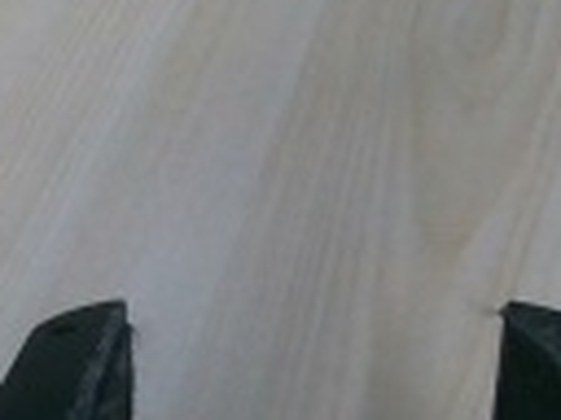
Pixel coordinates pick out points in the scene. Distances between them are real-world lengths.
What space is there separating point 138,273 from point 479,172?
0.068 metres

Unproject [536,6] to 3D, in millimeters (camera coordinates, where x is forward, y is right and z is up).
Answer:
(216, 55, 43)

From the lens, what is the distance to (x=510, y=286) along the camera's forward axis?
0.553ft

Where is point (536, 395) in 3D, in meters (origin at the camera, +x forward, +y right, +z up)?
(0.093, 0.025, -0.018)

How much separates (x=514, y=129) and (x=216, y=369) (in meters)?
0.078

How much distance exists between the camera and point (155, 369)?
16.0 cm

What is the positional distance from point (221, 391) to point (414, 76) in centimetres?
8.3

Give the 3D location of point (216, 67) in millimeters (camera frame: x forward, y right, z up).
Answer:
(207, -14, 30)

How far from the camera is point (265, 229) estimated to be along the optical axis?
0.179 metres

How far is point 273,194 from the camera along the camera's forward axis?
18.4 centimetres

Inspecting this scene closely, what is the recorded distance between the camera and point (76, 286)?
0.172 m

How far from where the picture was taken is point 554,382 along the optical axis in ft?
0.295

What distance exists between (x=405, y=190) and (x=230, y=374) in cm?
5.1

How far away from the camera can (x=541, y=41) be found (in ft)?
0.685

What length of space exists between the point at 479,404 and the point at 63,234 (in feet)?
0.270

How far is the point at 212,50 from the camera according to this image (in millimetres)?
211

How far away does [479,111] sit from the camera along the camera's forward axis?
7.71 inches

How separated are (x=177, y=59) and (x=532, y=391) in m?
0.134
